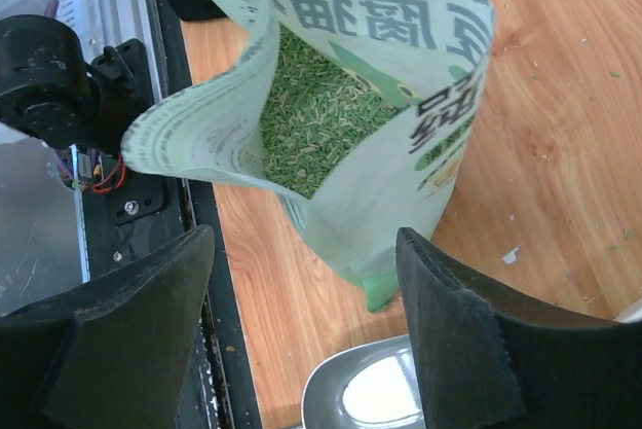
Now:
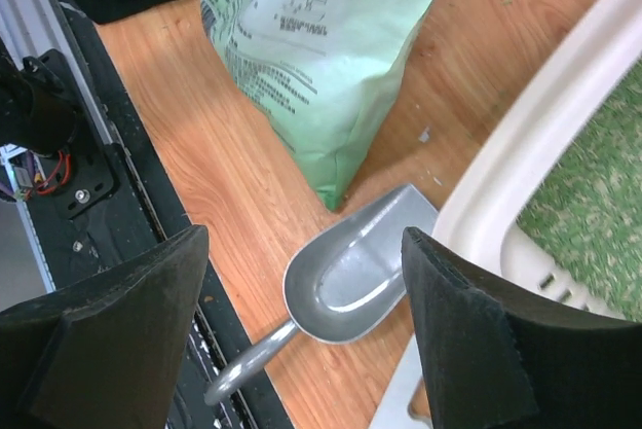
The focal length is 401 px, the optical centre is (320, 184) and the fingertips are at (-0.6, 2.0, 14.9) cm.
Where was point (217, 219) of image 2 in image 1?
[256, 274]
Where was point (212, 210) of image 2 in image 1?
[252, 262]
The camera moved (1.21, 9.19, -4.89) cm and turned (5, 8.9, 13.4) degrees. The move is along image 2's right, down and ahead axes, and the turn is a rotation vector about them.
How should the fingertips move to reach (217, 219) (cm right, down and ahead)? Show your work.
Same point in image 1: (256, 274)
Lens distortion: small
With the camera's turn undone = (256, 274) rotated by (-5, -8.9, -13.4) degrees = (217, 336)
Shift in y = 336 - 219 = 117 px
Pixels from centre = 336 - 184 = 152 px
Depth = (focal length * move down - pixels from centre * move ahead) / shift = (401 * 9.19 - 152 * (-4.89)) / 117 = (3685.19 - (-743.28)) / 117 = 4428.47 / 117 = 37.9 cm
Right of the camera = (x - centre x) * depth / focal length = (217 - 320) * 37.9 / 401 = -9.7 cm
Down from the camera = (y - centre y) * depth / focal length = (219 - 184) * 37.9 / 401 = 3.3 cm
From the fingertips = (right, down, depth) - fingertips = (-9.7, 3.3, 37.9) - (-0.6, 2.0, 14.9) = (-9.1, 1.3, 23.0) cm
Between the fingers? no
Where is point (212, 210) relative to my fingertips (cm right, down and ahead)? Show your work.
Same point in image 1: (252, 262)
Lens distortion: small
With the camera's turn undone = (252, 262) rotated by (-5, -8.9, -13.4) degrees = (210, 324)
Shift in y = 324 - 210 = 114 px
Pixels from centre = 324 - 184 = 140 px
Depth = (focal length * move down - pixels from centre * move ahead) / shift = (401 * 9.19 - 140 * (-4.89)) / 114 = (3685.19 - (-684.6)) / 114 = 4369.79 / 114 = 38.3 cm
Right of the camera = (x - centre x) * depth / focal length = (212 - 320) * 38.3 / 401 = -10.3 cm
Down from the camera = (y - centre y) * depth / focal length = (210 - 184) * 38.3 / 401 = 2.5 cm
From the fingertips = (right, down, depth) - fingertips = (-10.3, 2.5, 38.3) - (-0.6, 2.0, 14.9) = (-9.7, 0.5, 23.4) cm
Between the fingers? no
